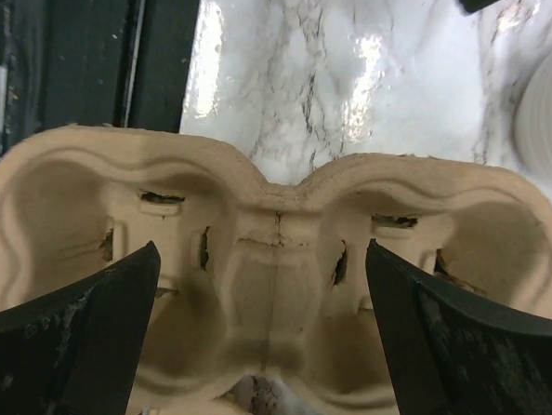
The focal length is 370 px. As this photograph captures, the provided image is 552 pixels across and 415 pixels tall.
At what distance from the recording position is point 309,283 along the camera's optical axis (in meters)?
0.135

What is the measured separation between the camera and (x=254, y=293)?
0.135 metres

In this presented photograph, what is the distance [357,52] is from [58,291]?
0.577 feet

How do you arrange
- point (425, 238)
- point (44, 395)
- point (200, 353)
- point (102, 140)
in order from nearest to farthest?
point (44, 395), point (102, 140), point (200, 353), point (425, 238)

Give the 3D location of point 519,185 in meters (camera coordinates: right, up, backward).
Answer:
(0.084, 0.008, -0.125)

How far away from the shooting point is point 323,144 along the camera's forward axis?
0.666ft

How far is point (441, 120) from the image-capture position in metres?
0.199

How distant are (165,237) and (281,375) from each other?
80mm

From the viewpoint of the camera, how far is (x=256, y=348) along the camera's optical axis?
14.1 centimetres

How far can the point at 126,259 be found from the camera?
0.128m

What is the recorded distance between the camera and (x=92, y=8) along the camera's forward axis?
195 mm

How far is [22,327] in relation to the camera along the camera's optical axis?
0.073 metres

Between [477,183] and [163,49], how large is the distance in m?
0.171

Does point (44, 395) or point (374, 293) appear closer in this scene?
point (44, 395)

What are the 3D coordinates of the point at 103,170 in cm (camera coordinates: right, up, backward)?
(-6.0, 1.3, -12.7)

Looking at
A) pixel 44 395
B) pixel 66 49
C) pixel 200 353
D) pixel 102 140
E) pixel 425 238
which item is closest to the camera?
pixel 44 395

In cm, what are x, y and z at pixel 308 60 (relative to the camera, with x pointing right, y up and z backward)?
(1.8, 7.9, -19.6)

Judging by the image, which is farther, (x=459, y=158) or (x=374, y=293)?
(x=459, y=158)

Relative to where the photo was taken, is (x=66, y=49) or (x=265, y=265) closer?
(x=265, y=265)

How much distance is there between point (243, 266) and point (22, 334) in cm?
7.3

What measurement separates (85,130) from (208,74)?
93 millimetres

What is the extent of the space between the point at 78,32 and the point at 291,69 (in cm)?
11.8

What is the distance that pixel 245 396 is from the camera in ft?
0.758
